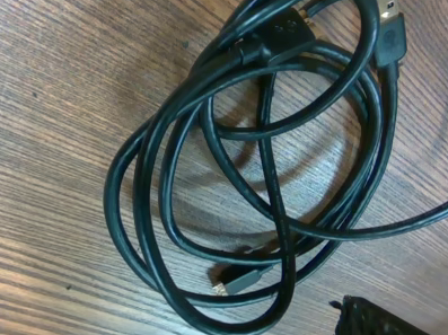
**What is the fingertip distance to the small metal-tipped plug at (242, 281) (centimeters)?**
11.3 centimetres

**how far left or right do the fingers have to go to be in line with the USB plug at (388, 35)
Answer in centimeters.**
Right by 9.2 centimetres

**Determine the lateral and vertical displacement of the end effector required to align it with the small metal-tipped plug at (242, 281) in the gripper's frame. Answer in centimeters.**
Right by 3.9 centimetres; down by 6.4 centimetres

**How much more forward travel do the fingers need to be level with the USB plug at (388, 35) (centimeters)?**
9.4 centimetres

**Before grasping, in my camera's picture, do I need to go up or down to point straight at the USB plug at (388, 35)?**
Up

